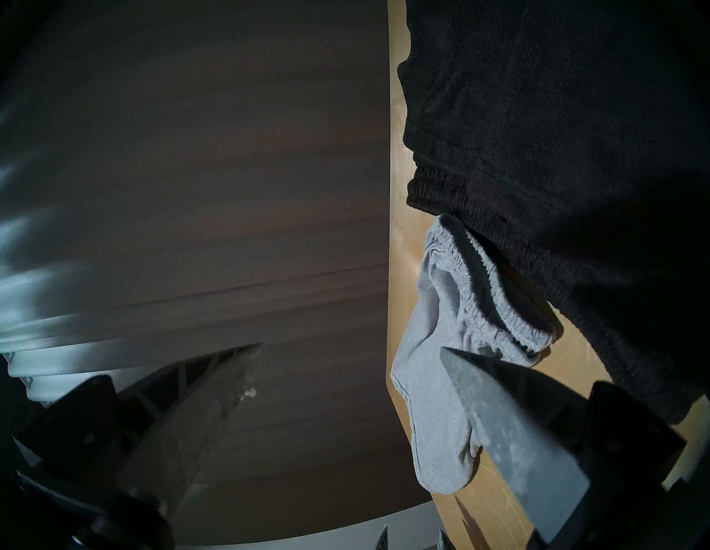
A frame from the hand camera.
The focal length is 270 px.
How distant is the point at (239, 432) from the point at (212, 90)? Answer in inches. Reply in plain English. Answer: The actual distance between the point at (212, 90) and the point at (239, 432) is close to 66.5 inches.
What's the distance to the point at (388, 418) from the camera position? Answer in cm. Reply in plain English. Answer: The depth of the point at (388, 418) is 175.3 centimetres.
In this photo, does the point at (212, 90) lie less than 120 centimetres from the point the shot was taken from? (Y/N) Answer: Y.
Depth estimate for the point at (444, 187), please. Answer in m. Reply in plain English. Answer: The distance between the lens and the point at (444, 187) is 0.240 metres.
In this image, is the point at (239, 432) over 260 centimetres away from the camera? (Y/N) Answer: N.
